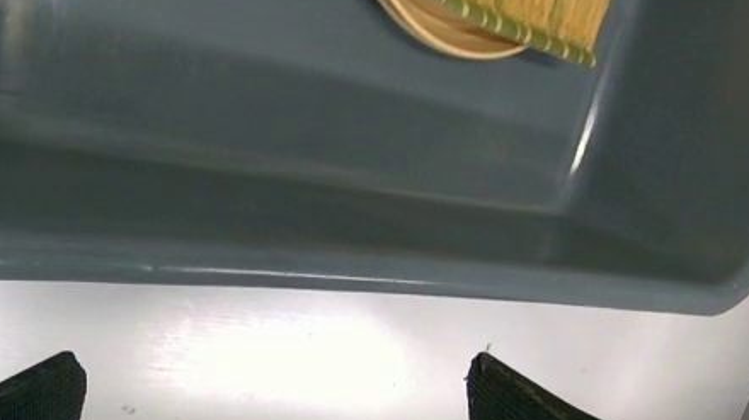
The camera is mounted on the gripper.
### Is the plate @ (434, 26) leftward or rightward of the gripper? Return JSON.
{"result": "right"}

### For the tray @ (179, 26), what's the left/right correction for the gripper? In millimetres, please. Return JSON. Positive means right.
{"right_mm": -58}

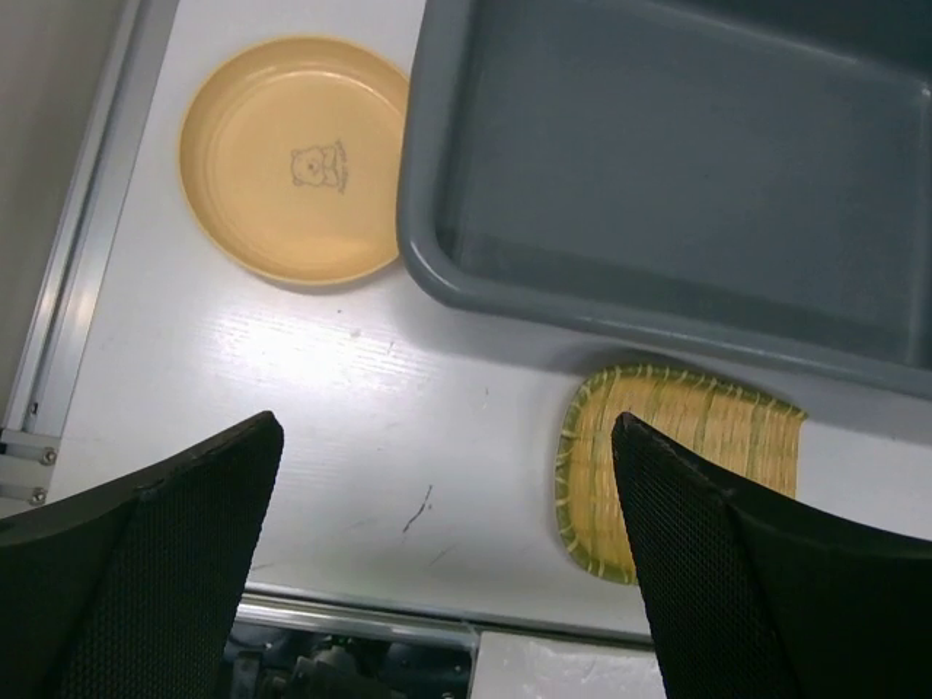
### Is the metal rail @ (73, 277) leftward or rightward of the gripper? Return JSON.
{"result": "left"}

